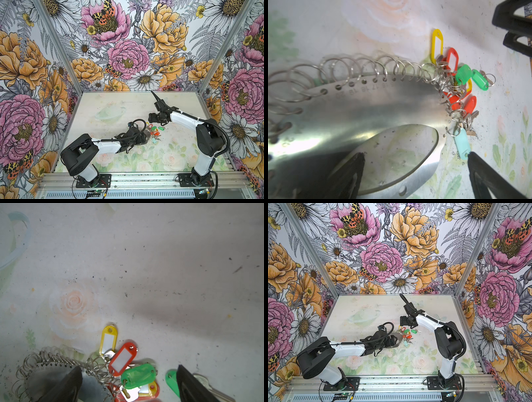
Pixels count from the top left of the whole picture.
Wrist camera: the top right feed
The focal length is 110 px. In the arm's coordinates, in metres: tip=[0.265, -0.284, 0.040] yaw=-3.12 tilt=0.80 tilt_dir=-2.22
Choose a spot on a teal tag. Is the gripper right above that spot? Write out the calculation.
Teal tag: at (461, 144)
Where the gripper would land: (400, 150)
Offset right in the image: about 0.099 m
Offset up in the image: about -0.008 m (measured parallel to the ground, though from here the point appears above the landing spot)
Image right, in the arm's axes = (cos(yaw), sin(yaw)) = (cos(-3.12), sin(-3.12)) = (-1.000, -0.022)
Image up, in the arm's axes = (-sin(yaw), cos(yaw)) = (0.022, -1.000)
Move = offset right * image right + offset up * image up = 0.099 * (-1.000, -0.022) + (-0.008) * (0.022, -1.000) = (-0.099, 0.006) m
New position = tip + move = (0.265, -0.284) + (-0.099, 0.006) = (0.166, -0.278) m
Length of the move = sqrt((-0.099)^2 + 0.006^2) = 0.099 m
Lined up (within 0.02 m)? 0.099 >= 0.02, so no
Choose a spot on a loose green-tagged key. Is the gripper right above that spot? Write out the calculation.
Loose green-tagged key: at (480, 79)
Where the gripper would land: (400, 150)
Offset right in the image: about 0.157 m
Offset up in the image: about 0.094 m
Image right, in the arm's axes = (cos(yaw), sin(yaw)) = (cos(-3.12), sin(-3.12)) = (-1.000, -0.022)
Image up, in the arm's axes = (-sin(yaw), cos(yaw)) = (0.022, -1.000)
Move = offset right * image right + offset up * image up = 0.157 * (-1.000, -0.022) + 0.094 * (0.022, -1.000) = (-0.155, -0.097) m
New position = tip + move = (0.265, -0.284) + (-0.155, -0.097) = (0.110, -0.381) m
Length of the move = sqrt((-0.155)^2 + (-0.097)^2) = 0.183 m
Lined up (within 0.02 m)? 0.183 >= 0.02, so no
